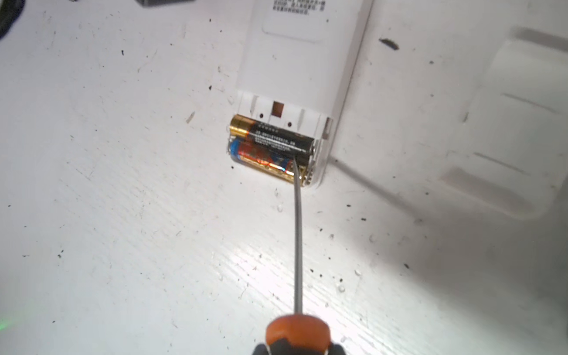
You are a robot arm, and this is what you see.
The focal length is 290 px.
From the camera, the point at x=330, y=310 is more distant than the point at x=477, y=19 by 3.1 cm.
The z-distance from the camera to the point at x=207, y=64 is 16.5 cm.
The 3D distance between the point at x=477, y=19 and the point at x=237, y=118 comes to 10.6 cm.
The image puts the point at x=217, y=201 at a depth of 16.6 cm.
